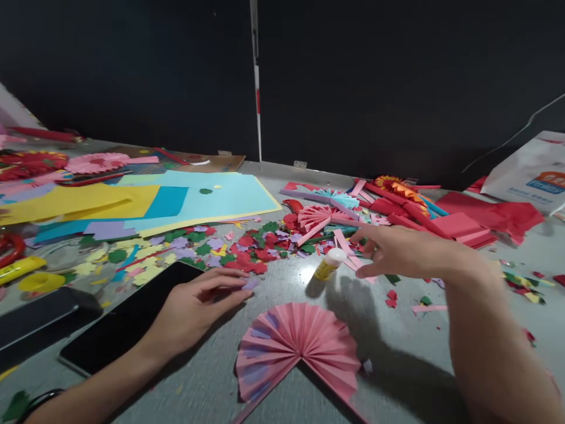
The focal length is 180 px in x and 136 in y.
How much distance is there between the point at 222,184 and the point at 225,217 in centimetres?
15.3

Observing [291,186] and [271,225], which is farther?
[291,186]

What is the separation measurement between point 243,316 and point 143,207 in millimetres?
382

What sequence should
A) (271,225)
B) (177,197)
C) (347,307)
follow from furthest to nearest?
(177,197)
(271,225)
(347,307)

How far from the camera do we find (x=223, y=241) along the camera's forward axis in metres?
0.397

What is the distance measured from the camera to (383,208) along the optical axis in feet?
1.596

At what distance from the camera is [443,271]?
0.149 meters

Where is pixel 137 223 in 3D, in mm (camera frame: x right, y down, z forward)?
(-298, 31, 424)

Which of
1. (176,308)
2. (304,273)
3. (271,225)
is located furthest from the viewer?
(271,225)

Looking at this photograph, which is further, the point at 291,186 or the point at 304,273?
the point at 291,186

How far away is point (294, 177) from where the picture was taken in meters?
0.635

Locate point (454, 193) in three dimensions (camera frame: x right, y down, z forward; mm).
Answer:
(661, -93, 637)

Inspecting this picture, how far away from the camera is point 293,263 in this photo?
360mm

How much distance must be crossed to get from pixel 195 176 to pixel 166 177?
0.075 metres

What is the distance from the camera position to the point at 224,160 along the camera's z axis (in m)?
0.660

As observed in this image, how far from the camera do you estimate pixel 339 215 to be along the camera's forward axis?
429 millimetres

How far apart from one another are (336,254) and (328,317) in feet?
0.421

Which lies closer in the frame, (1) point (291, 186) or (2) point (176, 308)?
(2) point (176, 308)

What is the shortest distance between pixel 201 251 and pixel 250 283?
147 mm

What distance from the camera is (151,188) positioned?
0.524 metres

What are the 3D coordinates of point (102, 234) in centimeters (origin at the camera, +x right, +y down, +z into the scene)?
(-34.6, 5.6, 40.5)

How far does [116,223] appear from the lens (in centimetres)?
42.7

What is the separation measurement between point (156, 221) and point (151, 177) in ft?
0.762
